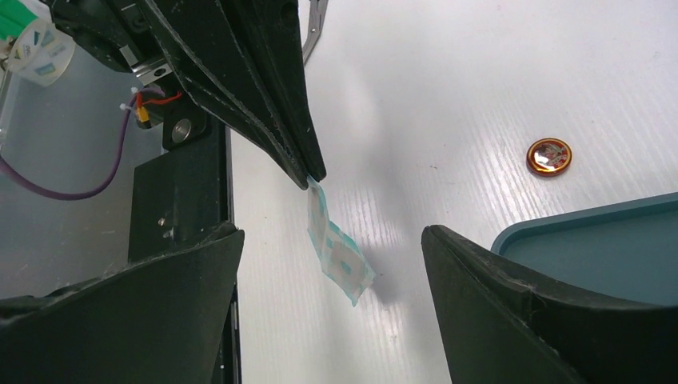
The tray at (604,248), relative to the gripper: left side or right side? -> right
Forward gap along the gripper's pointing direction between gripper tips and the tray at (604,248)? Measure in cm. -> 2.2 cm
